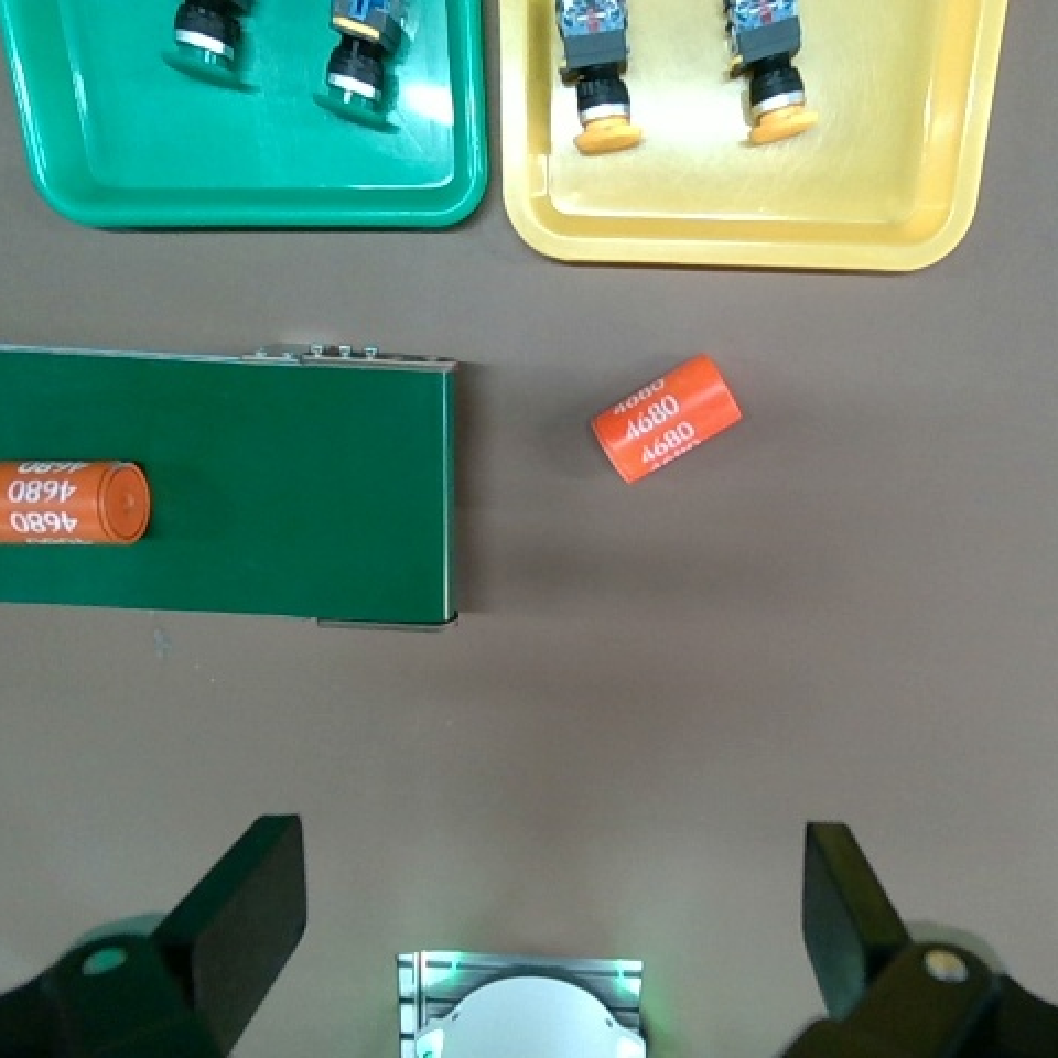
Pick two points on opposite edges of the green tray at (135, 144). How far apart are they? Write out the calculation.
Actual span ≈ 25.0 cm
Edge pixels: (20, 113), (483, 113)
Span in pixels = 483 - 20 = 463 px
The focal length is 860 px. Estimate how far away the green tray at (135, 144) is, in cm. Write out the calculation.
Distance = focal length · actual span / span in pixels = 860 · 25.0 / 463 = 46.4 cm
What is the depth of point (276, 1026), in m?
0.707
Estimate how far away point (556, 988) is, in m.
0.668
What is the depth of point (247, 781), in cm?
62.7
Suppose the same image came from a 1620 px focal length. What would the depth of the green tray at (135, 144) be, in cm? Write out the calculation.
Distance = focal length · actual span / span in pixels = 1620 · 25.0 / 463 = 87.5 cm
